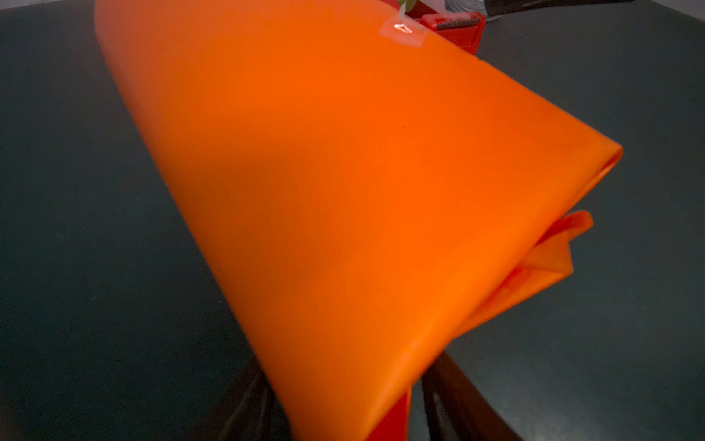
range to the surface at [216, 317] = 122 millimetres
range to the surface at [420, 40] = 106 millimetres
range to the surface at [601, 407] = 113 millimetres
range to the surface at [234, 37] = 93 millimetres
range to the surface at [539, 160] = 73 millimetres
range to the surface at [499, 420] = 62 millimetres
